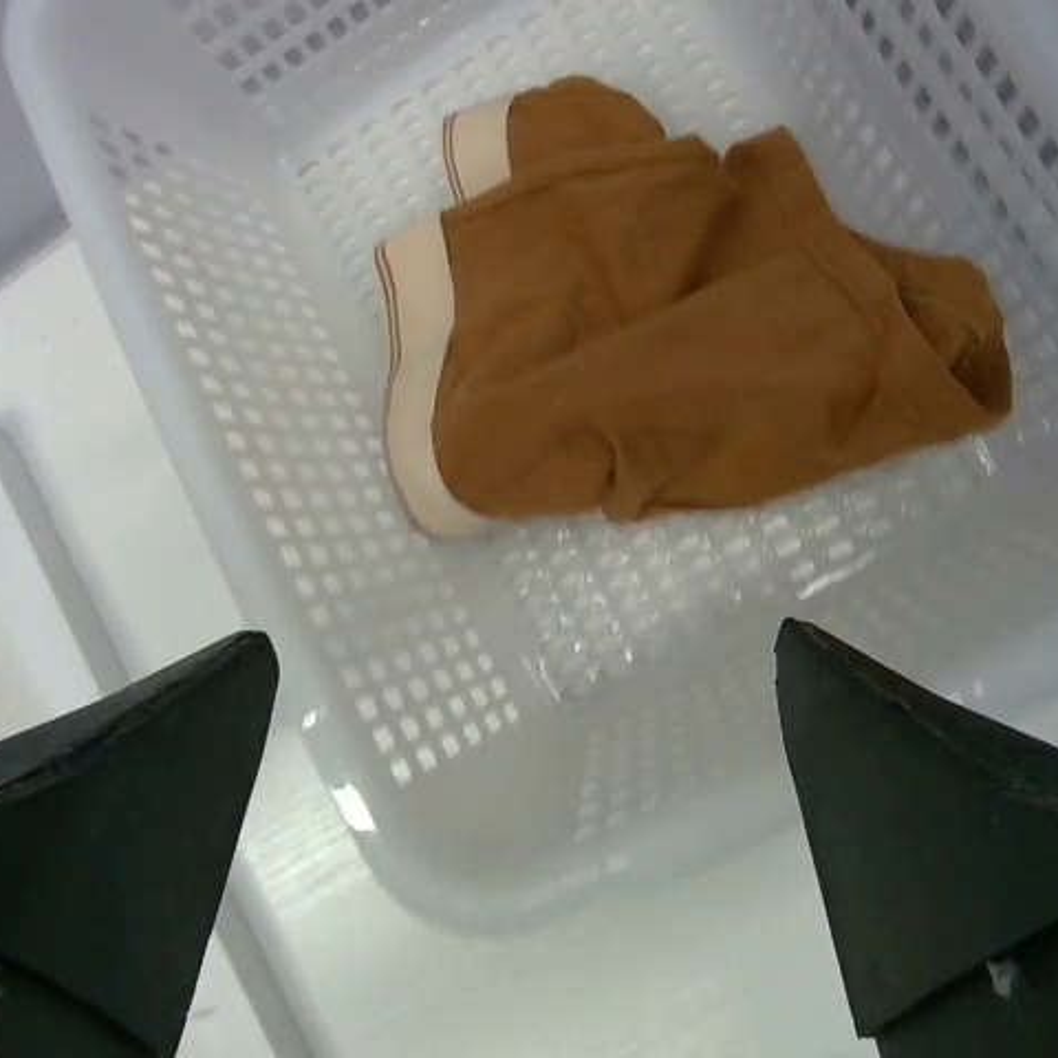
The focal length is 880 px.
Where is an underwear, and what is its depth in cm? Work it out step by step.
Position in the image: (691, 331)
Endpoints: (389, 321), (965, 261)
Apparent span = √((965 - 389)² + (321 - 261)²) = 579 px
Real span ≈ 20.2 cm
Distance from the camera = focal length × real span / apparent span = 880 × 20.2 / 579 = 30.7 cm
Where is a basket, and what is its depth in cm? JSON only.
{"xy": [175, 375], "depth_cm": 26.4}
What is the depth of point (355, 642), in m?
0.28
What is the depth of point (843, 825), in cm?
11.7
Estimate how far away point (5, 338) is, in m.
0.39
